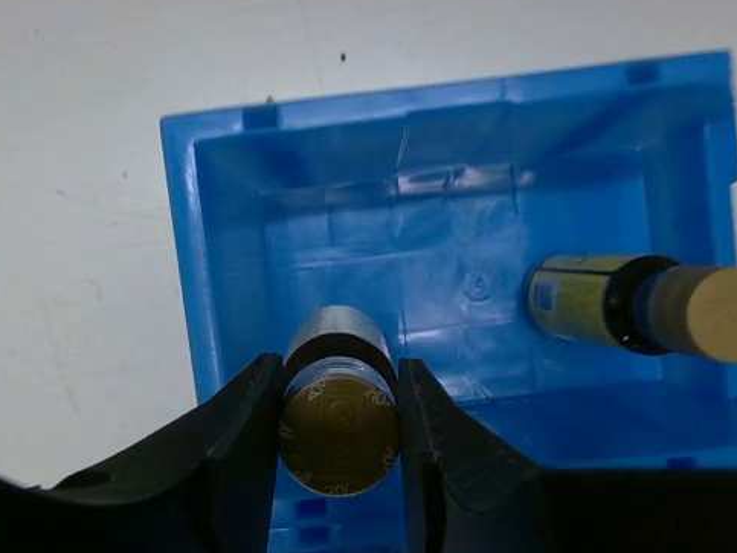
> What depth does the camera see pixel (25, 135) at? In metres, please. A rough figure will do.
Pixel (25, 135) appears at a camera distance of 0.33 m.
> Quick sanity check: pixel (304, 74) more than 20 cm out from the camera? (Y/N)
Y
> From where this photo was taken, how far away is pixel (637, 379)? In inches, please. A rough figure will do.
The camera sees pixel (637, 379) at a depth of 13 in.
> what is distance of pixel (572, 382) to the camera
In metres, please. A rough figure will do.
In this image, the depth of pixel (572, 382) is roughly 0.32 m.
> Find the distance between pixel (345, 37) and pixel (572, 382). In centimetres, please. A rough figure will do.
The straight-line distance between pixel (345, 37) and pixel (572, 382) is 22 cm.
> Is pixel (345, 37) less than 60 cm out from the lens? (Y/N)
Y
